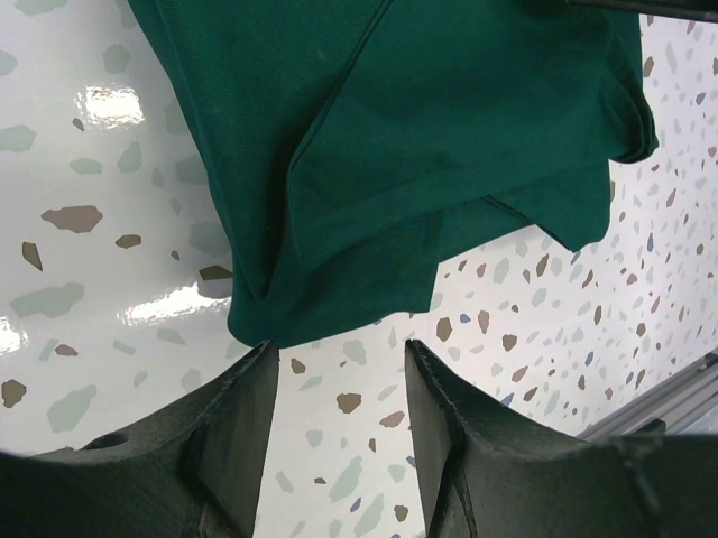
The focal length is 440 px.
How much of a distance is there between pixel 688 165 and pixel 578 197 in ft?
0.959

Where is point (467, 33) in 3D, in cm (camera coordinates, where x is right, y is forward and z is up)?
(4.6, 19.6, 10.8)

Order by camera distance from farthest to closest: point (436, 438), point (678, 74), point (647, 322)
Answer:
point (647, 322)
point (678, 74)
point (436, 438)

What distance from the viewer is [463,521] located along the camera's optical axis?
6.9 cm

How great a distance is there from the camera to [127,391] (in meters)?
0.211

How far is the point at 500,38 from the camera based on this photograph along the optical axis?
20.4 centimetres

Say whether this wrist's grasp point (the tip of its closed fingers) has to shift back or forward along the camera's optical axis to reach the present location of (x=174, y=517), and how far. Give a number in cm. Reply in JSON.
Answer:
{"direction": "back", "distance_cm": 8.6}

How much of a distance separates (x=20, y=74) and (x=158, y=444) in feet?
0.569

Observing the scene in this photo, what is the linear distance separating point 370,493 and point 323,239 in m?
0.222

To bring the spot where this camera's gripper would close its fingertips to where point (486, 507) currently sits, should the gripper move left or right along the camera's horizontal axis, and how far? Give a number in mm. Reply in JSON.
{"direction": "right", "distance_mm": 24}

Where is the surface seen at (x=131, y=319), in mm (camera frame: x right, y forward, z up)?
(-111, 205, -22)

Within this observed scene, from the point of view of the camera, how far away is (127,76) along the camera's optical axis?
183mm

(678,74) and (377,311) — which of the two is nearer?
(377,311)

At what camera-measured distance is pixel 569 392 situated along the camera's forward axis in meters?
0.430

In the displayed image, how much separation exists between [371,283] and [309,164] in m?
0.063

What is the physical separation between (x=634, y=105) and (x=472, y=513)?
266 mm

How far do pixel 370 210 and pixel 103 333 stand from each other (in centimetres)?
13.5

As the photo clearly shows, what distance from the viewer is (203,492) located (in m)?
0.074

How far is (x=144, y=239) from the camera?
20.0 cm

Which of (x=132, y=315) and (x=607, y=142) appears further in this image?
(x=607, y=142)

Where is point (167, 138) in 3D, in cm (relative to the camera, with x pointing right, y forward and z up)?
(-9.0, 19.6, 6.1)

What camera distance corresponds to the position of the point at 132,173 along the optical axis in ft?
0.630

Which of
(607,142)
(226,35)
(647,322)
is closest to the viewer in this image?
(226,35)

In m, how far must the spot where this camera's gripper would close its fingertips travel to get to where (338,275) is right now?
0.049

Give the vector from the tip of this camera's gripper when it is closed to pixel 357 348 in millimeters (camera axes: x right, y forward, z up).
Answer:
(2, 131, -24)

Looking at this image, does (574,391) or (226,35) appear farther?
(574,391)

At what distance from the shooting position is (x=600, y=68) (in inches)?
8.96
